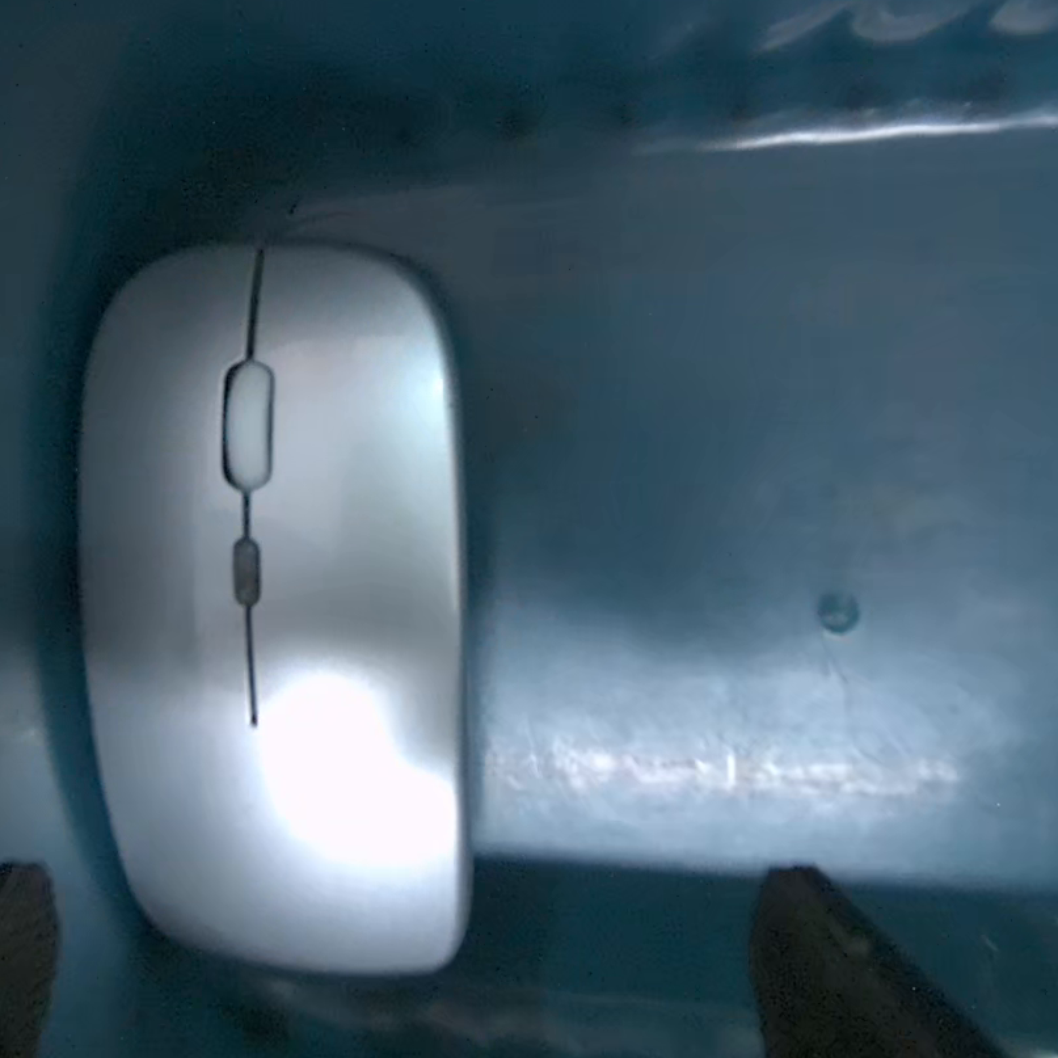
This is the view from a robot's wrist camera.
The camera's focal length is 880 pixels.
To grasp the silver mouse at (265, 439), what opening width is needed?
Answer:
Approx. 2.1 inches.
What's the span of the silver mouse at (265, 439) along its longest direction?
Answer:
Approx. 3.7 inches.
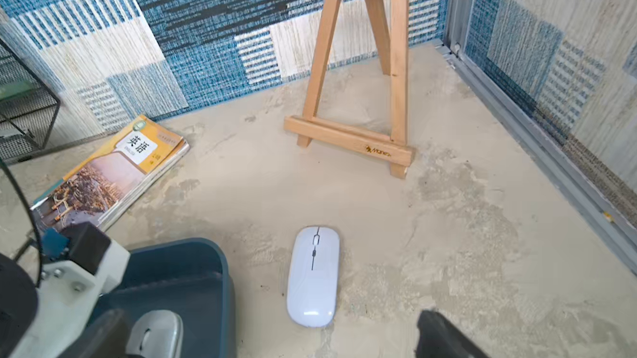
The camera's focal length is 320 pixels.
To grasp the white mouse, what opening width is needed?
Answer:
Approx. 2.2 inches.
